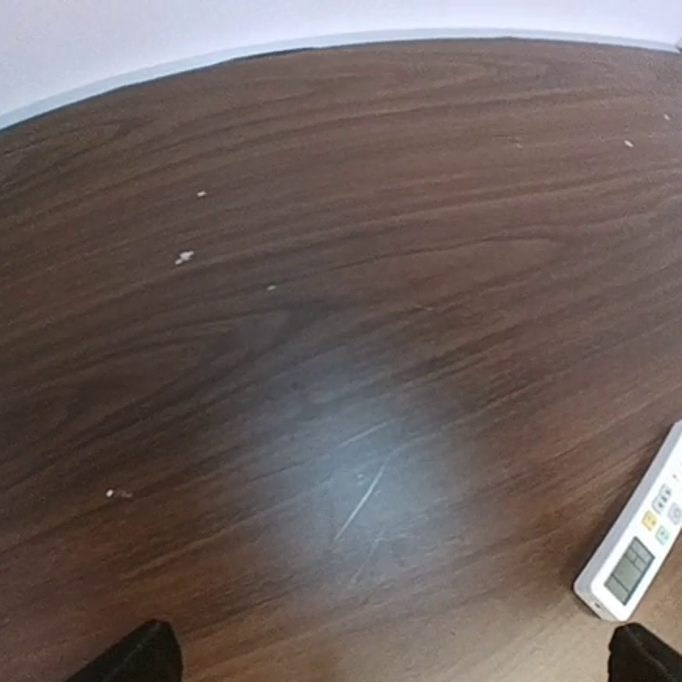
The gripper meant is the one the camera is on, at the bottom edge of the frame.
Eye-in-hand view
(1) Would you say the remote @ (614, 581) is left or right of the gripper?
Solution: right
(2) Would the remote remain out ahead of the end effector after it moves 29 centimetres forward? (Y/N)
Solution: N
